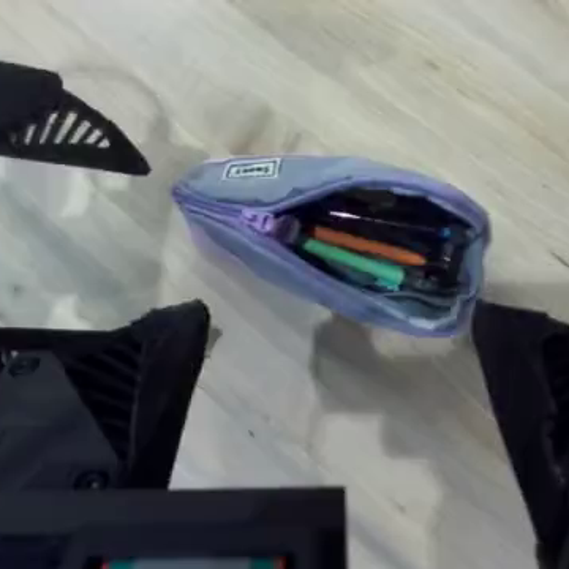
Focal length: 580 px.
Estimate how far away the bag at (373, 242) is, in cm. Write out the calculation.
Actual span ~ 20.6 cm
Opposite edges: (174, 189), (482, 272)
Span in the image = sqrt((482 - 174)**2 + (272 - 189)**2) = 319 px
Distance from the camera = focal length * actual span / span in the image = 580 * 20.6 / 319 = 37.5 cm
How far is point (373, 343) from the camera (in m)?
0.43
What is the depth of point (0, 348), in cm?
28.9
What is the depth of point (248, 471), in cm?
43.9
